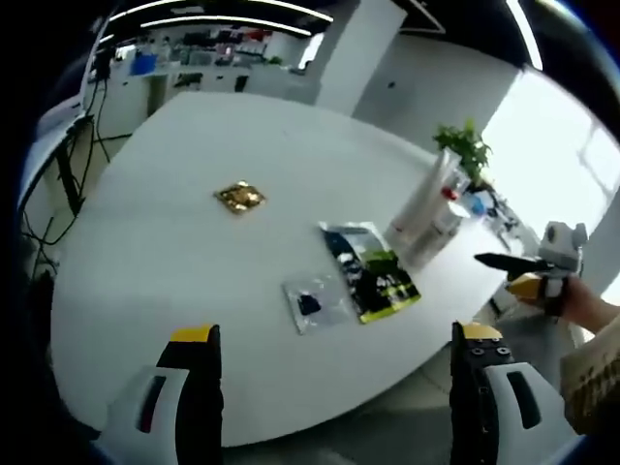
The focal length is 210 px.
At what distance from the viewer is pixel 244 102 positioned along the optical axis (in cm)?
64.6

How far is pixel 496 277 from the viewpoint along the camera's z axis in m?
0.47

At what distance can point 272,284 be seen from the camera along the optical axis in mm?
212

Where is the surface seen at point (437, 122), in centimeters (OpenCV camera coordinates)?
(141.4, -151.3, 210.1)

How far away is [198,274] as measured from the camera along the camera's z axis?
0.18m

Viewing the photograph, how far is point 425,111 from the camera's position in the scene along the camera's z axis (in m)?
2.17

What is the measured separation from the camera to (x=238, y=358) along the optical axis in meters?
0.14

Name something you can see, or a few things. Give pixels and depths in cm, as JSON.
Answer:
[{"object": "potted plant", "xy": [465, 145], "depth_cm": 79.7}, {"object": "white round table", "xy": [174, 243], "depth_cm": 18.8}]

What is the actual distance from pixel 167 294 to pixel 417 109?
311.0 centimetres

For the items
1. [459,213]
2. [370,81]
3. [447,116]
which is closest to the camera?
[459,213]

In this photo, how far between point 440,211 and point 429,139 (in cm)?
260.7

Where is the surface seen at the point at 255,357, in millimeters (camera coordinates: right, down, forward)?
(-66, 106, 152)

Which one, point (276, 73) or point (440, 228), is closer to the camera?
point (440, 228)

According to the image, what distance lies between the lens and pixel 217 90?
141.9cm

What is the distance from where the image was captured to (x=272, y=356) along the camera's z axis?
159 millimetres

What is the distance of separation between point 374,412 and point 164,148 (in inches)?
21.39

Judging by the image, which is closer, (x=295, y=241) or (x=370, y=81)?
(x=295, y=241)

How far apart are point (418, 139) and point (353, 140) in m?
2.26
